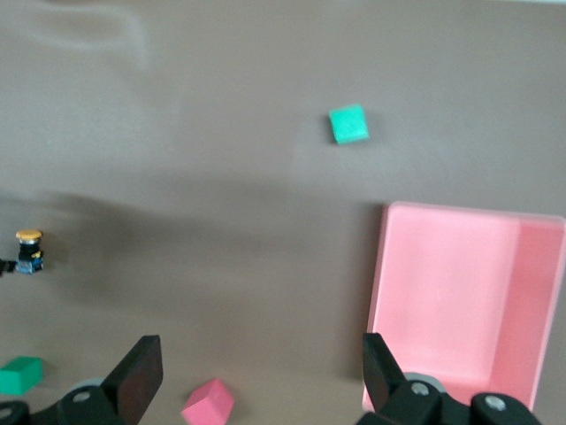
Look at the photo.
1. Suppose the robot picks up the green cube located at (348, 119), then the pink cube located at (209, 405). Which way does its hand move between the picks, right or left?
Left.
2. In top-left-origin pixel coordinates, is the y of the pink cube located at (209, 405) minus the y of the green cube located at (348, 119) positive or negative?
Positive.
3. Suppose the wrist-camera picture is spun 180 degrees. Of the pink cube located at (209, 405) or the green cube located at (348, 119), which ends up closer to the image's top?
The pink cube.
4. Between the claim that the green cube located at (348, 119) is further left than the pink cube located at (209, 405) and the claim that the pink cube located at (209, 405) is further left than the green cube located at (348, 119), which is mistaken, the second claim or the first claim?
The first claim.
